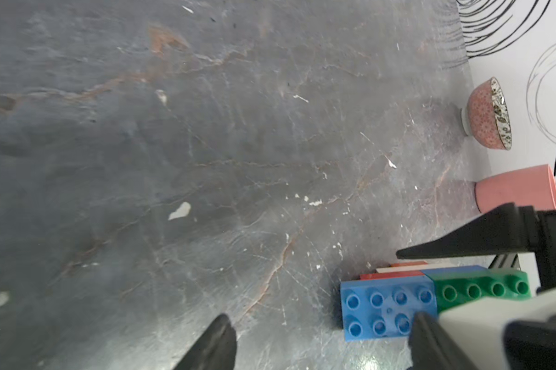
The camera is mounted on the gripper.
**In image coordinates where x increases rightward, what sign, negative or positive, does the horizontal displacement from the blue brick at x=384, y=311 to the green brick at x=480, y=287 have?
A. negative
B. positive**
B.

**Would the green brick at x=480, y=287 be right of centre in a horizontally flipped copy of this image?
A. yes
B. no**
B.

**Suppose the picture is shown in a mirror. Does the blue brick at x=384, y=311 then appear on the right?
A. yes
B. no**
B.

